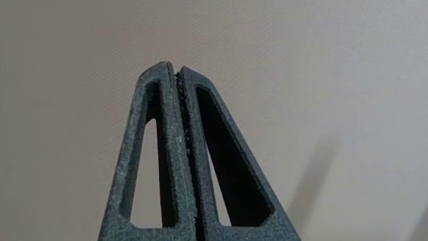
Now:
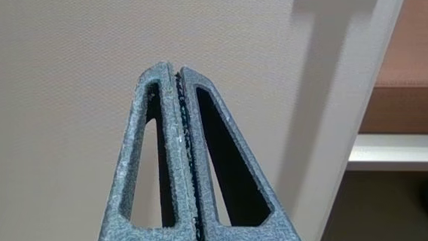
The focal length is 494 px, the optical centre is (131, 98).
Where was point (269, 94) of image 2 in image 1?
out of view
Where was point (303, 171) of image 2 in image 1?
out of view
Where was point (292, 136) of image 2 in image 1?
out of view
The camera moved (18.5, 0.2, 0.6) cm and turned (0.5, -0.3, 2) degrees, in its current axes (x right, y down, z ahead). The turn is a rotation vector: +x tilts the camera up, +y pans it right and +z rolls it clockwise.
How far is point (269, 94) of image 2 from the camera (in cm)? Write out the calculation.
In image 1: out of view, so can't triangulate
Depth ≈ 46.9 cm
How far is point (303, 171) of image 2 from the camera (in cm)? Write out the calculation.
In image 1: out of view, so can't triangulate
Depth ≈ 52.7 cm
